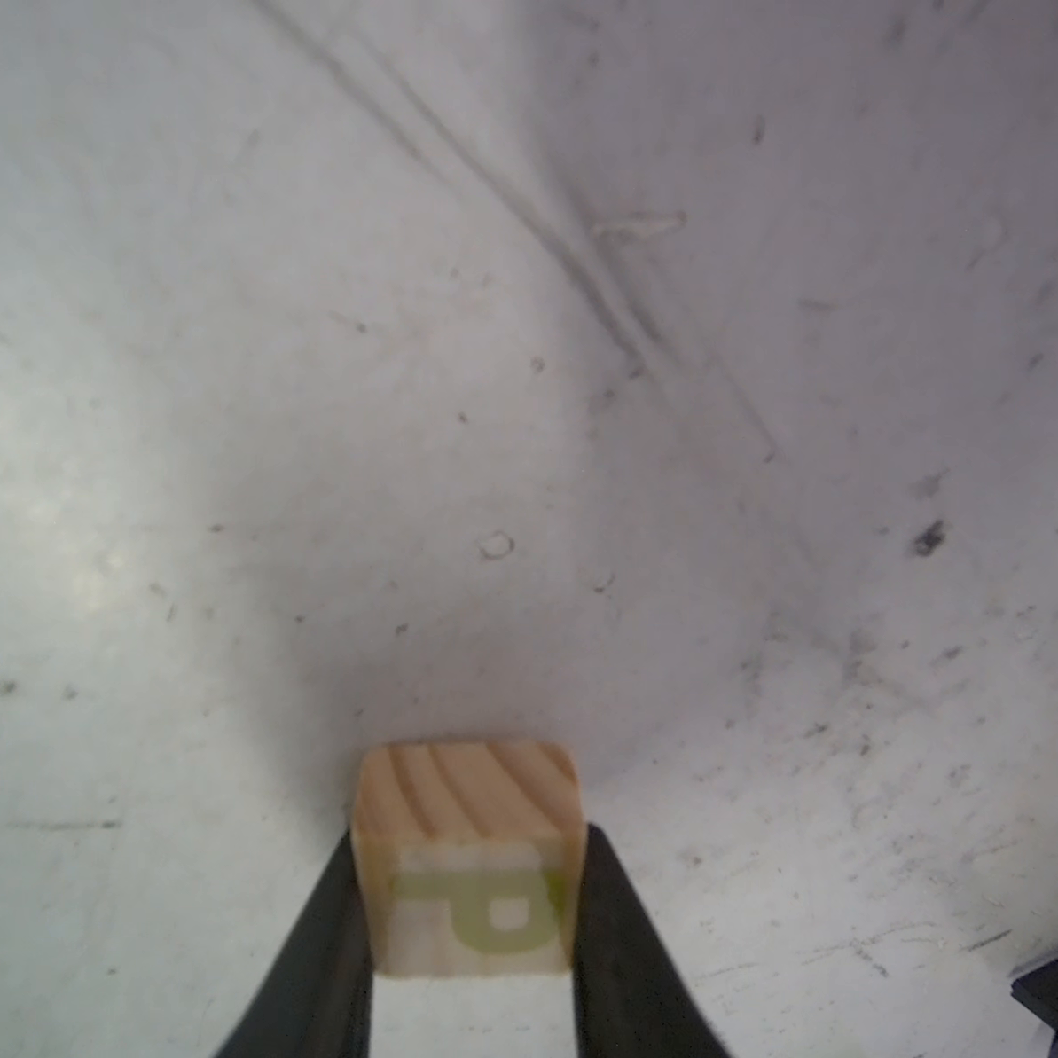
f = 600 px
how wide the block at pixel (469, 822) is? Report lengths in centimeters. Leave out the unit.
2.9
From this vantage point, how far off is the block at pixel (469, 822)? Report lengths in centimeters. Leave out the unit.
7.7
